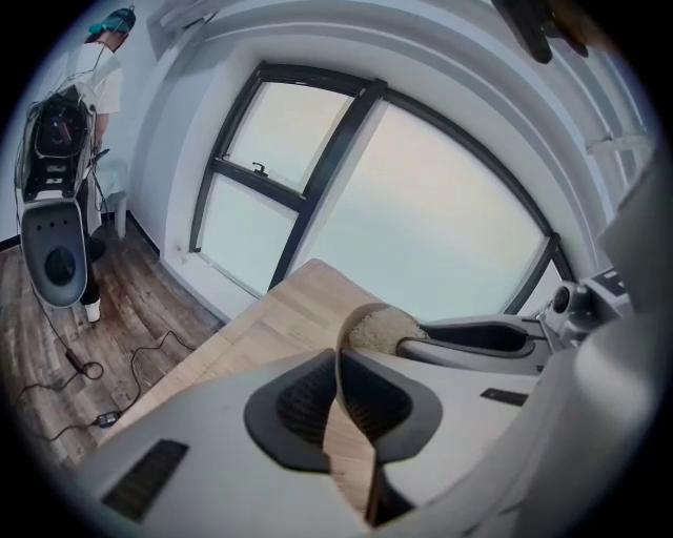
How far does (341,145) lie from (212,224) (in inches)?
46.15

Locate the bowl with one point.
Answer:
[355, 314]

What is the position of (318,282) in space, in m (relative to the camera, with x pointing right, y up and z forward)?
(-0.058, -0.055, 0.528)

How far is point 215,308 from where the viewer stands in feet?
3.054

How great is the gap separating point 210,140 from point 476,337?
1.545m

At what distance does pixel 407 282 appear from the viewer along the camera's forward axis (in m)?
0.987

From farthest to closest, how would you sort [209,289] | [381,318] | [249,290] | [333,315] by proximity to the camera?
[249,290] > [209,289] > [333,315] > [381,318]

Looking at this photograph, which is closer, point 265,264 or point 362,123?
point 362,123

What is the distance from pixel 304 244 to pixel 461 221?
1.013 m

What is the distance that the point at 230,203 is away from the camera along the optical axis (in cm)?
102.8

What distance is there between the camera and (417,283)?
0.974 metres

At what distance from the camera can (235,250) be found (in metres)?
1.136

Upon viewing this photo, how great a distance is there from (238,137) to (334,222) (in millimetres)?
1018

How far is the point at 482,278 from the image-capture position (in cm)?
87.2

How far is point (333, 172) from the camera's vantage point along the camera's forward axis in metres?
0.797

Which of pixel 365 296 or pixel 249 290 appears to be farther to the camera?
pixel 249 290

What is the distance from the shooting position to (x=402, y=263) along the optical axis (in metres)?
0.960

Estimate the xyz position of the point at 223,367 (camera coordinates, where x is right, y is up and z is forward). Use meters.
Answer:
(-0.161, -0.146, 0.177)
